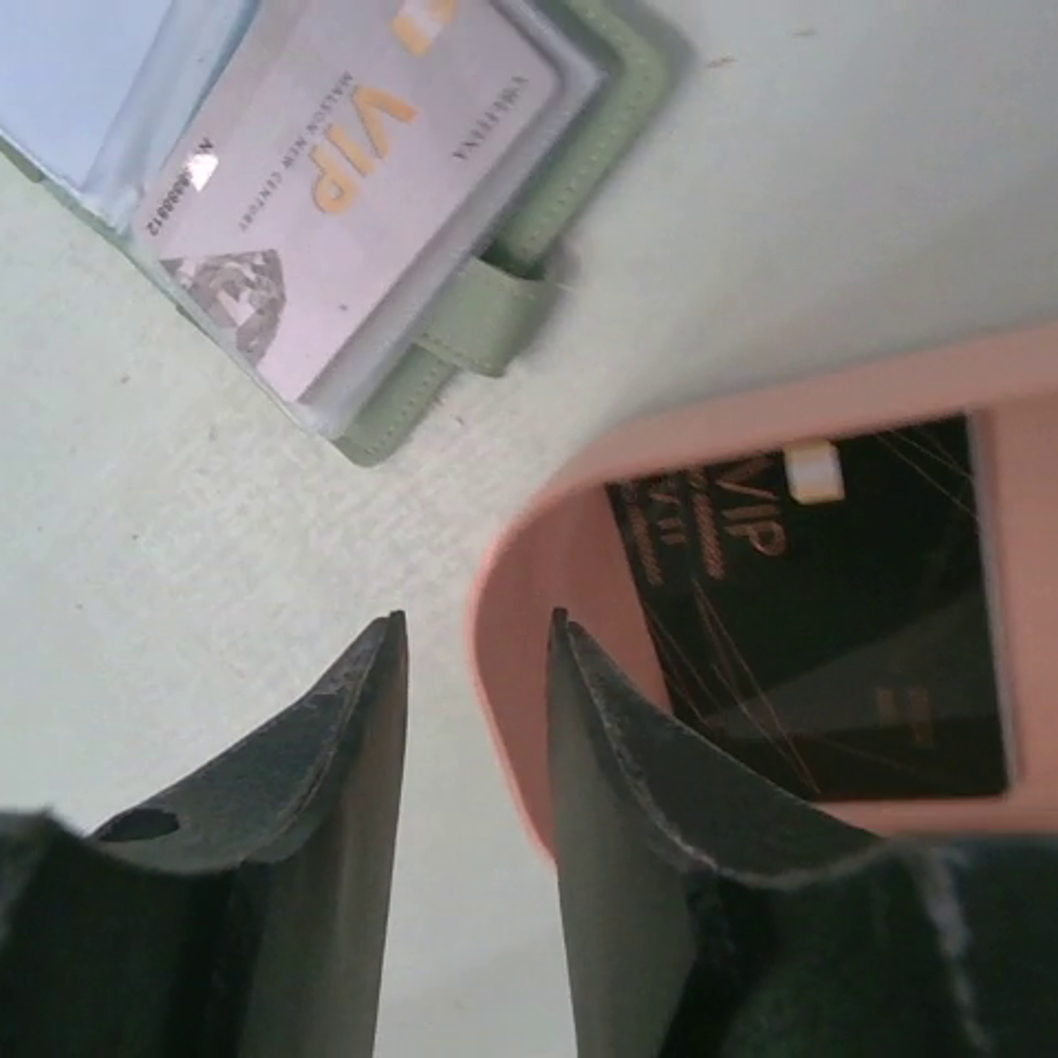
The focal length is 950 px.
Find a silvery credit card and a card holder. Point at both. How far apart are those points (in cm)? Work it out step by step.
Silvery credit card: pixel (375, 100), depth ≈ 17.7 cm
Card holder: pixel (486, 314), depth ≈ 18.9 cm
Offset across the image ≈ 4.3 cm
Depth offset = 18.9 - 17.7 = 1.2 cm
Total distance = √(offset across the image² + depth offset²) = √(4.3² + 1.2²) = 4.5 cm
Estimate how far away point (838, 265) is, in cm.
17.3
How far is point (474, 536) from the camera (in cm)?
21.8
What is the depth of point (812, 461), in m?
0.185
